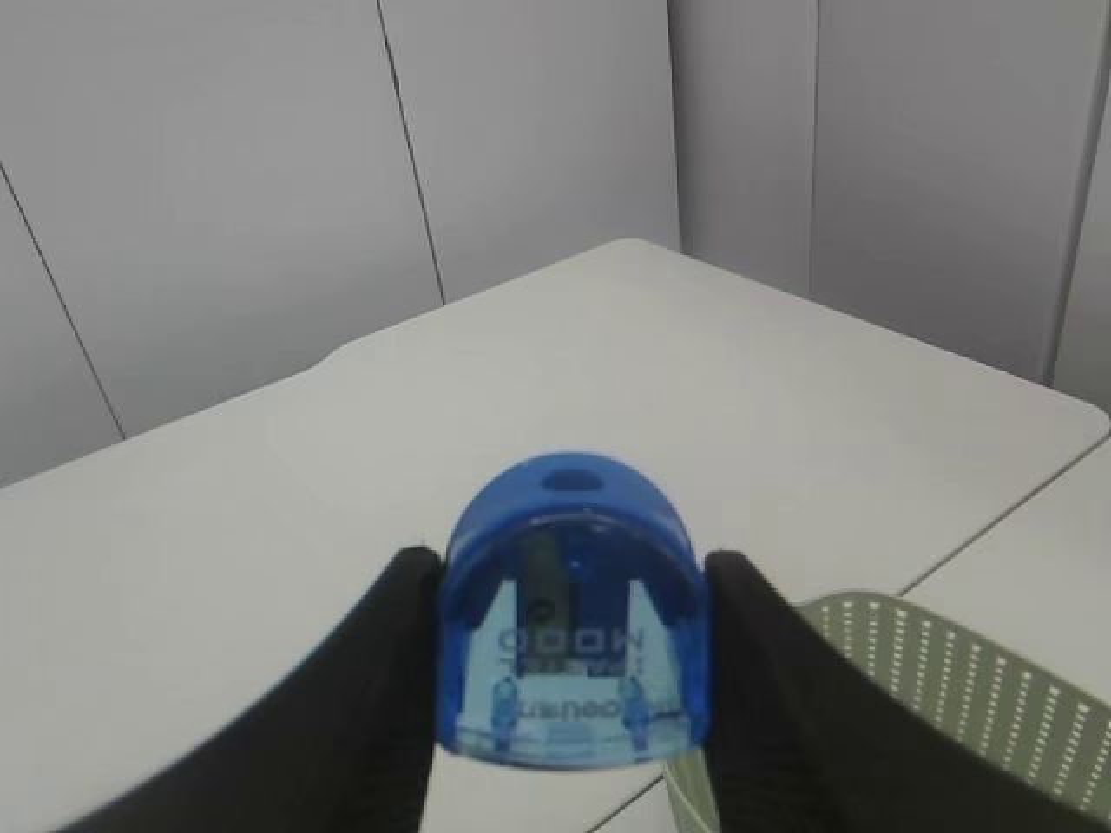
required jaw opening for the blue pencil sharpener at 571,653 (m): 0.034
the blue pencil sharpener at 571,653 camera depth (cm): 10.8
